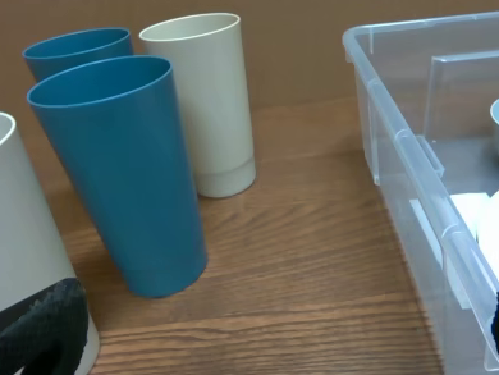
Operator: What is the forward (approach-axis) distance from the jaw tips to the blue cup at pixel (x=104, y=105)? Round it. Don't use digits.
Robot: fifteen centimetres
Operator: What is the forward (approach-axis) distance from the jaw tips to the container at pixel (x=439, y=64)? Round it. Don't use digits.
Robot: thirty-six centimetres
Operator: hmm, the blue cup at pixel (x=104, y=105)... left of my hand or right?
Robot: left
Operator: hmm, the container at pixel (x=439, y=64)... left of my hand or right?
Robot: right
